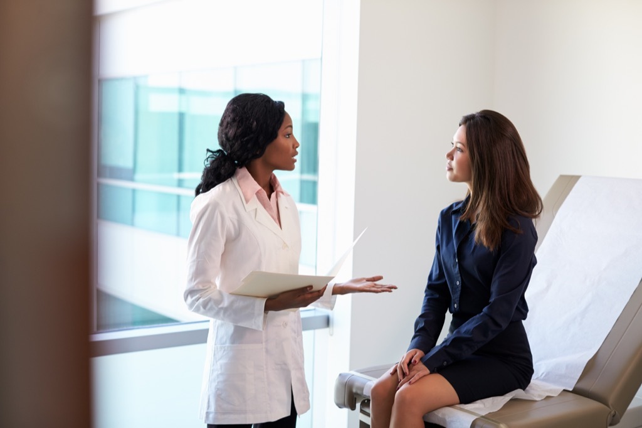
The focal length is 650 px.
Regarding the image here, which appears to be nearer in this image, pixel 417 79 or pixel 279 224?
pixel 279 224

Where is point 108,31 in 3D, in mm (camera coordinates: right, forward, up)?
(-759, 2322, 652)

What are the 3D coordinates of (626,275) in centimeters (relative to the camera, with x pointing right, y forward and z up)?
(108, 230, -22)

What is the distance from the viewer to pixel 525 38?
3264mm

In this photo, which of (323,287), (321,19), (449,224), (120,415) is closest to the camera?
(323,287)

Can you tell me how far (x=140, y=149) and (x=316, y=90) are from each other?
36.0 inches

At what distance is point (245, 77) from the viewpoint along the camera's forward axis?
9.31 feet

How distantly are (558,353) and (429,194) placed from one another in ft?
3.86

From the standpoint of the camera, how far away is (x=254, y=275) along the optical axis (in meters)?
1.49

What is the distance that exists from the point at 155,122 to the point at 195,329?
0.84 metres

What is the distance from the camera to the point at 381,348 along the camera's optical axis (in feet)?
10.0

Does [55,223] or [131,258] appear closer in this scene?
[55,223]

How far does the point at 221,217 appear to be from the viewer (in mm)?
1639

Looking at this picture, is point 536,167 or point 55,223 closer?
point 55,223

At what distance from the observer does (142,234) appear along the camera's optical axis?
2.53 metres

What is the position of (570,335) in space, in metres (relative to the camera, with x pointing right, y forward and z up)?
(0.85, 2.23, -0.42)

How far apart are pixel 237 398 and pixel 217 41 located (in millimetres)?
1642

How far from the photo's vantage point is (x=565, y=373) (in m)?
2.08

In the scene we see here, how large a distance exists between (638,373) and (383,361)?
1266 mm

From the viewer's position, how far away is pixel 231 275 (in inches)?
66.4

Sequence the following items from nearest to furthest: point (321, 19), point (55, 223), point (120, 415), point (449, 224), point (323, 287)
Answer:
point (55, 223) < point (323, 287) < point (449, 224) < point (120, 415) < point (321, 19)

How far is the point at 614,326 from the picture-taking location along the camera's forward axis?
217 centimetres

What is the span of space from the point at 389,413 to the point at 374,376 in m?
0.24
